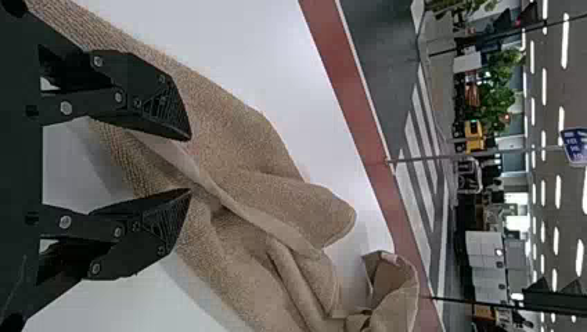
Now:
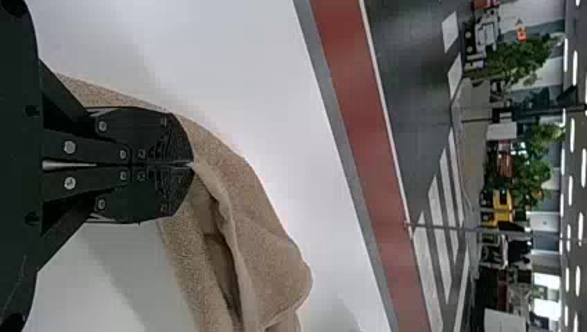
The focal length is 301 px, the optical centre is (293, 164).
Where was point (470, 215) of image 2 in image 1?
[444, 147]
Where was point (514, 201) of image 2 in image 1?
[483, 128]
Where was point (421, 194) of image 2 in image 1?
[398, 132]
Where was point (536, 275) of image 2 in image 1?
[507, 195]
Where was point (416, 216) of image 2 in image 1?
[395, 153]
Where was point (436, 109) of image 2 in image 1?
[404, 46]
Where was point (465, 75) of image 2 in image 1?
[428, 7]
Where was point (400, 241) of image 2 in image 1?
[384, 179]
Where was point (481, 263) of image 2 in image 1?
[459, 191]
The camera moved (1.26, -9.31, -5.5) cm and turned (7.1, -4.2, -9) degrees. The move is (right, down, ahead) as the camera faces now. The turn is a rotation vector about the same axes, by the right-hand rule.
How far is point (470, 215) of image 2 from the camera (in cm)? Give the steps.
Same point in image 1: (444, 147)
Lens distortion: small
With the camera's turn undone = (444, 147) rotated by (-7.1, 4.2, 9) degrees = (471, 211)
Shift in y = 211 − 215 = -4 px, too small to triangulate
Estimated depth ≈ 710.2 cm
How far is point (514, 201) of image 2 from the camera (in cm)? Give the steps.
Same point in image 1: (483, 128)
Lens distortion: small
With the camera's turn undone = (483, 128) rotated by (-7.1, 4.2, 9) degrees = (516, 198)
Shift in y = 198 − 201 = -3 px, too small to triangulate
Estimated depth ≈ 833.8 cm
